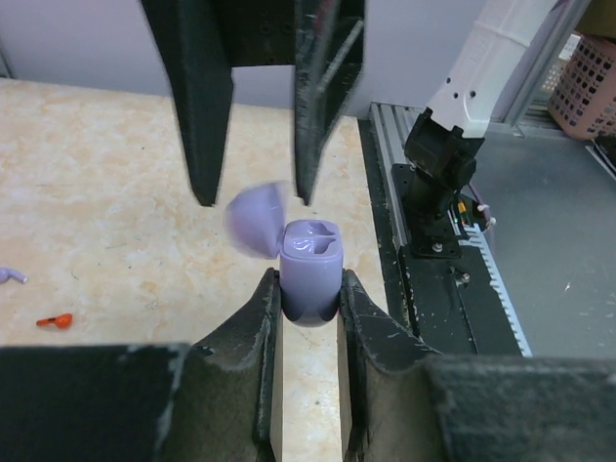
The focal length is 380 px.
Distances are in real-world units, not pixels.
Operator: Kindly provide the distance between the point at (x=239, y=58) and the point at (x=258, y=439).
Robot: Close to 15.6 cm.
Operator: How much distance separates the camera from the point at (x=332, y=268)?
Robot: That's 11.4 cm.
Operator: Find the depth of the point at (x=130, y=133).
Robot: Roughly 62.2 cm.
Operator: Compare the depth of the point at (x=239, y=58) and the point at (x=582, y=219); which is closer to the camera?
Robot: the point at (x=239, y=58)
